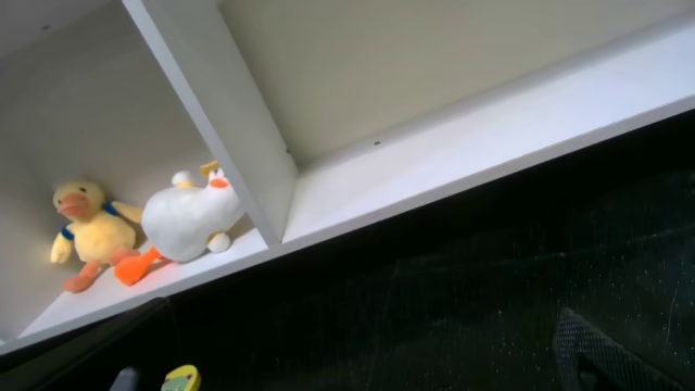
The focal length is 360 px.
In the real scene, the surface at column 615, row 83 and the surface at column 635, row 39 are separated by 149 millimeters, point to point.
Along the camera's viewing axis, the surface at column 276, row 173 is 384 millimeters out.
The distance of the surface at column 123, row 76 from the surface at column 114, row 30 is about 48 millimeters.
